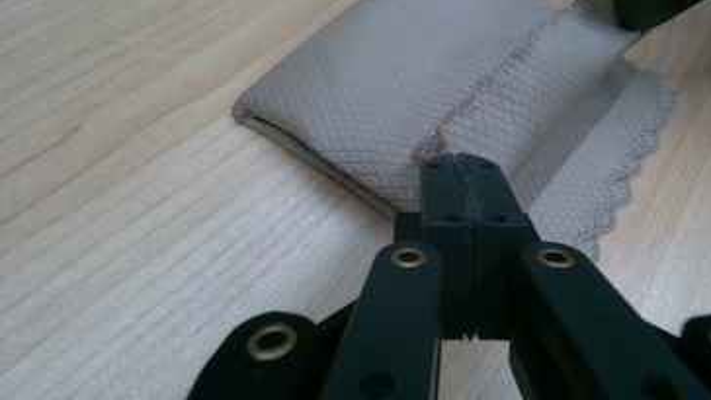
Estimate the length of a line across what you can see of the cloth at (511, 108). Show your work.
Actual size ≈ 13.3 cm
Endpoints: (301, 46), (651, 150)
Size in the image = √((651 − 301)² + (150 − 46)²) = 365 px
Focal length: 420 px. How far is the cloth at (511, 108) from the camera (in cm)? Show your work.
Distance from the camera = focal length × actual size ÷ size in the image = 420 × 13.3 ÷ 365 = 15.3 cm
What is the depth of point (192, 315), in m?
0.111
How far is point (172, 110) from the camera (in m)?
0.146
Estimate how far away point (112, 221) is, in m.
0.123
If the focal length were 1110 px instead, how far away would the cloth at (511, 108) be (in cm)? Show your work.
Distance from the camera = focal length × actual size ÷ size in the image = 1110 × 13.3 ÷ 365 = 40.4 cm
